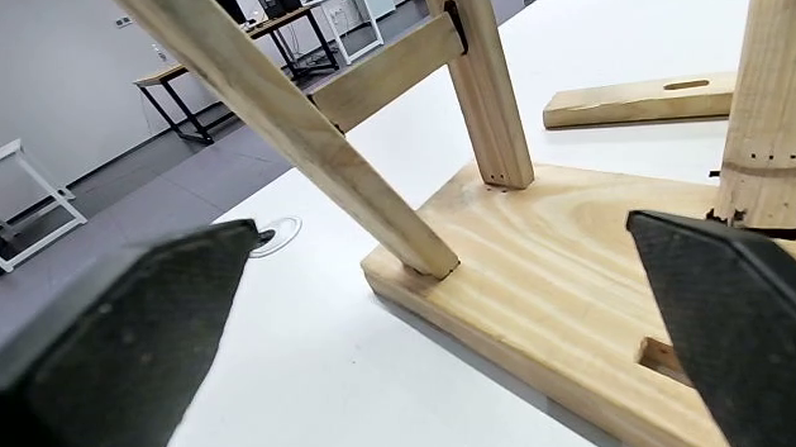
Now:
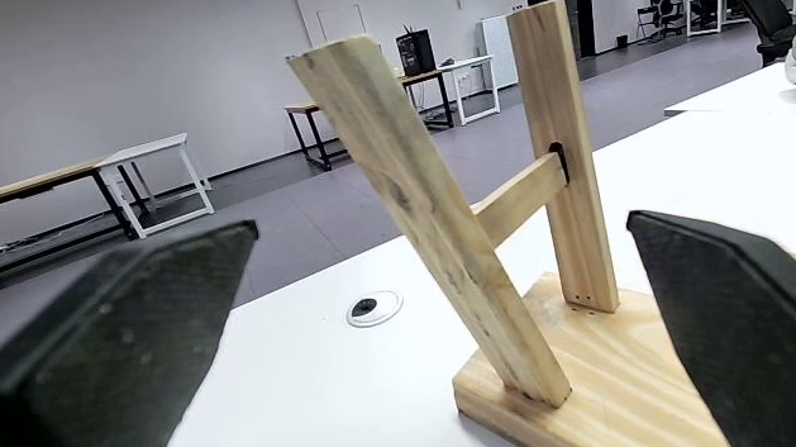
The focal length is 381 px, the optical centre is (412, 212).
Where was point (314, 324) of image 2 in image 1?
hidden
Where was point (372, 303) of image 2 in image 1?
[270, 233]
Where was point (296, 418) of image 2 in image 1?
hidden
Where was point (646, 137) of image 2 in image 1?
[506, 26]
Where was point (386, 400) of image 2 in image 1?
[299, 308]
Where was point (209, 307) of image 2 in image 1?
on the gripper
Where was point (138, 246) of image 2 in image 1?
on the gripper
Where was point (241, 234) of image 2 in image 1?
on the gripper
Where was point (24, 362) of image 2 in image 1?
on the gripper
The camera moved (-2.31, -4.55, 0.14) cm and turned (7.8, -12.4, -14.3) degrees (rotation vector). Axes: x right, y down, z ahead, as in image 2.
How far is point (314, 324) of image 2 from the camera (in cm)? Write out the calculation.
In image 1: hidden, so can't triangulate
Estimated depth ~ 39.4 cm
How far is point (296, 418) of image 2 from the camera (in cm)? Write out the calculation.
In image 1: hidden, so can't triangulate
Estimated depth ~ 28.9 cm
